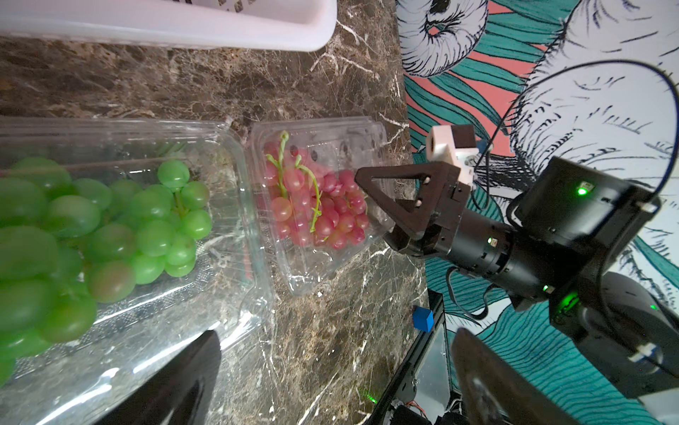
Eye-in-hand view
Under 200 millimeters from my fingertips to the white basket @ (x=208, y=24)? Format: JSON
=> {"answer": true}
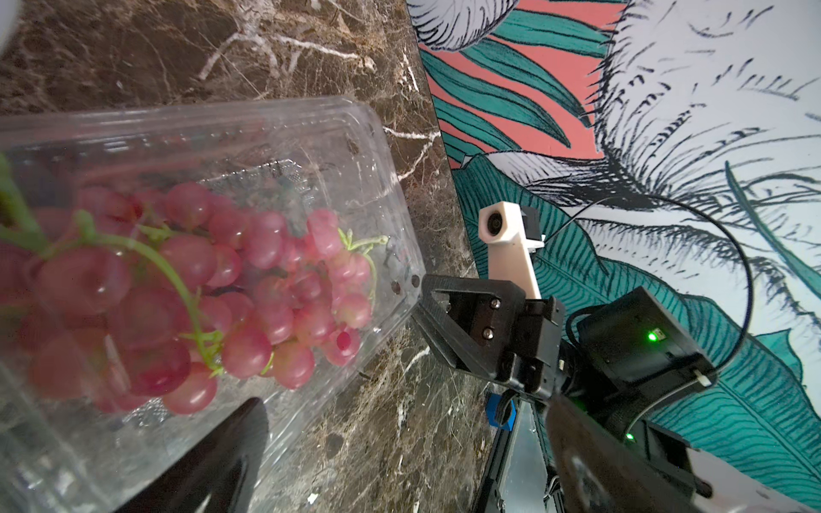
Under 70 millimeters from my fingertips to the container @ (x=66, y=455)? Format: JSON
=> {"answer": false}
